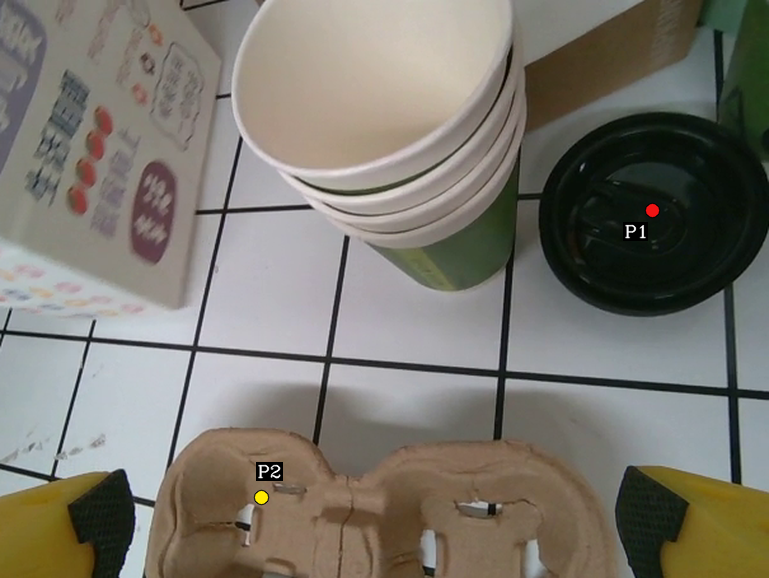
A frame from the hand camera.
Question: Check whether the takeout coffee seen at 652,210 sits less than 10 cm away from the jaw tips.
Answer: no

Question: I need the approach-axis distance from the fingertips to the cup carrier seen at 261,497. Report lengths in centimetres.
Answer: 13.9 cm

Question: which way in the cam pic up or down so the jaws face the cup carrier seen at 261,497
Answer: down

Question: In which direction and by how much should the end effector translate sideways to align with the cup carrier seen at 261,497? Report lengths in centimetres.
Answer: left 6.0 cm

